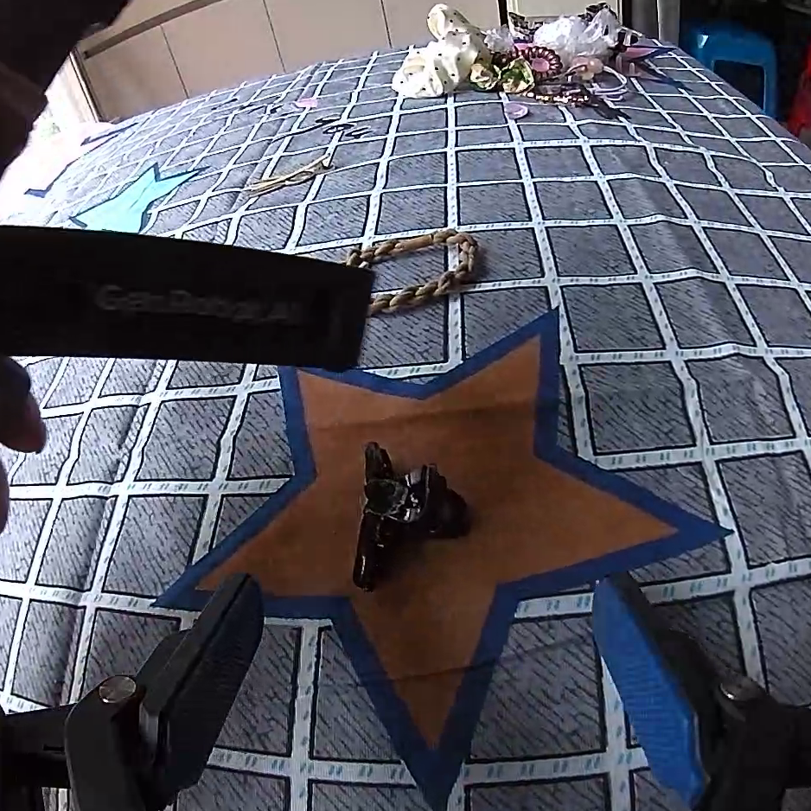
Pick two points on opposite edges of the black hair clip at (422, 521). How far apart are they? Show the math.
True size ≈ 3.0 cm
Endpoints: (361, 516), (470, 526)
Size in pixels = √((470 - 361)² + (526 - 516)²) = 109 px
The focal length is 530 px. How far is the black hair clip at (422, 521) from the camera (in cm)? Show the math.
Distance from the camera = focal length · true size / size in pixels = 530 · 3.0 / 109 = 14.6 cm
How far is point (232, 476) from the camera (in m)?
0.167
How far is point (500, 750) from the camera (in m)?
0.111
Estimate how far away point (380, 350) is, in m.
0.189
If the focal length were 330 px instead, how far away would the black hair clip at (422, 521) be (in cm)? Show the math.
Distance from the camera = focal length · true size / size in pixels = 330 · 3.0 / 109 = 9.1 cm
